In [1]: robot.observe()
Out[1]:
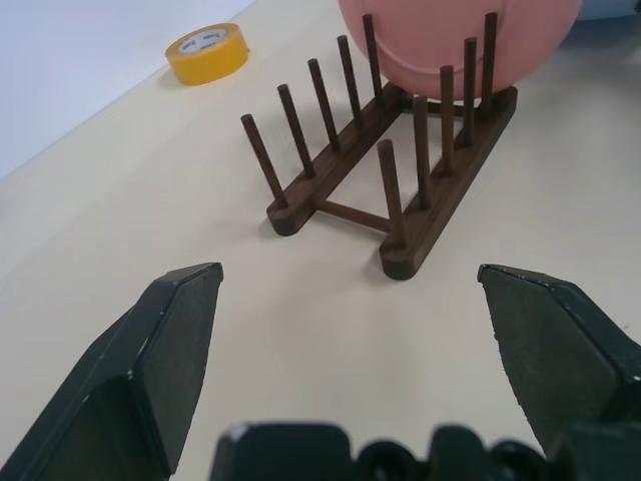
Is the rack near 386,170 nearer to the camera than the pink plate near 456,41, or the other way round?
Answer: The nearer to the camera, of the pink plate near 456,41 and the rack near 386,170, is the rack.
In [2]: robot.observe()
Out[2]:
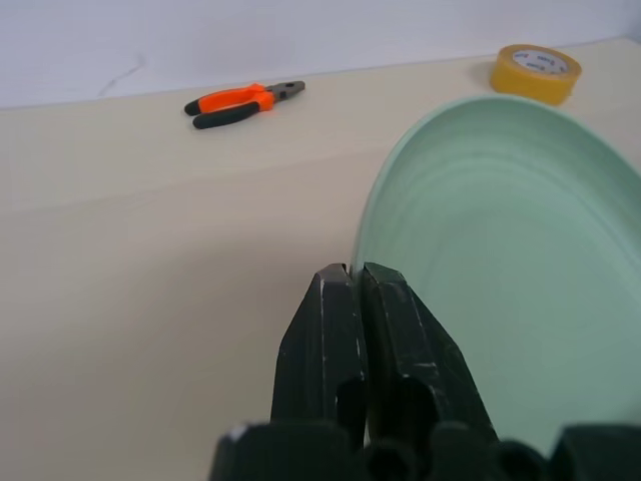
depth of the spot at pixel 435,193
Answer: The spot at pixel 435,193 lies at roughly 145 millimeters from the camera.
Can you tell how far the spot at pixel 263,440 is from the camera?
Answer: The camera sees the spot at pixel 263,440 at a depth of 48 millimeters.
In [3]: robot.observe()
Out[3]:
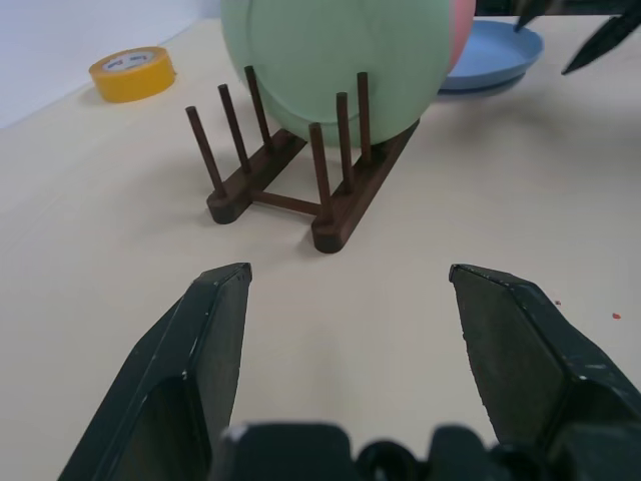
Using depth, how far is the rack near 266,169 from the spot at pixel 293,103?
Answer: The vector from the rack near 266,169 to the spot at pixel 293,103 has a length of 55 millimeters.
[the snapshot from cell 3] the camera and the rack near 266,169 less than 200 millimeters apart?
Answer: No
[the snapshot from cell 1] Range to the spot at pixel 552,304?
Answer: The distance from the camera to the spot at pixel 552,304 is 75 millimeters.
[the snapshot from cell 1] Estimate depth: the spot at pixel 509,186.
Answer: The distance between the lens and the spot at pixel 509,186 is 254 millimeters.
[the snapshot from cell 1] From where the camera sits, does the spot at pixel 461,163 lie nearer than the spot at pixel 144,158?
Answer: Yes
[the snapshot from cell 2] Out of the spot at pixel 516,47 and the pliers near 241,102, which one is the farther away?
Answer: Depth comparison of the spot at pixel 516,47 and the pliers near 241,102: the farther is the spot at pixel 516,47.
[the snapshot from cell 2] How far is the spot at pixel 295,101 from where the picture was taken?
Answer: The spot at pixel 295,101 lies at roughly 456 millimeters from the camera.
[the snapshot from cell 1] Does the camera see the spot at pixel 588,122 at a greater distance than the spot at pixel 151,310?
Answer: Yes
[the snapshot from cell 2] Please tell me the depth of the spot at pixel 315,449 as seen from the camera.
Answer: The spot at pixel 315,449 has a depth from the camera of 48 millimeters.
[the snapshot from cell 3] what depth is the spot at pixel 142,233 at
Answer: The spot at pixel 142,233 has a depth from the camera of 298 millimeters.
